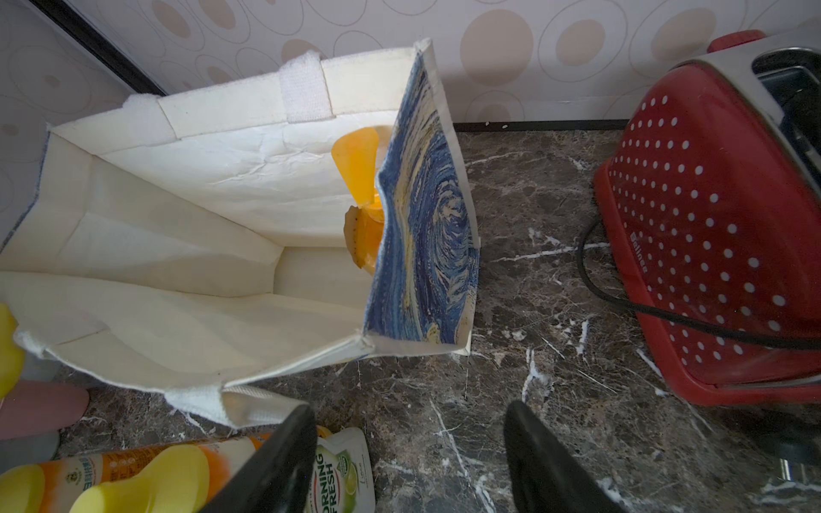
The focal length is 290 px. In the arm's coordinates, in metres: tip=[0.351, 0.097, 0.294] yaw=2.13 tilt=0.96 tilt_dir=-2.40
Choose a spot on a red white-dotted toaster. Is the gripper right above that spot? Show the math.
Red white-dotted toaster: pixel (710, 222)
Going straight down, the gripper lands at: (471, 414)
Offset right in the image ≈ 0.197 m
Offset up in the image ≈ 0.120 m
Image right, in the arm's axes = (cos(yaw), sin(yaw)) = (cos(2.13), sin(2.13)) = (-0.531, 0.848)
Image up, in the arm's axes = (-sin(yaw), cos(yaw)) = (-0.848, -0.531)
Move = offset right * image right + offset up * image up = 0.197 * (-0.531, 0.848) + 0.120 * (-0.848, -0.531) = (-0.206, 0.103) m
Goal = tip + move = (0.351, 0.097) + (-0.206, 0.103) = (0.145, 0.200) m
Length of the move = sqrt((-0.206)^2 + 0.103^2) = 0.230 m
Lined up (within 0.02 m)? 0.230 >= 0.02, so no
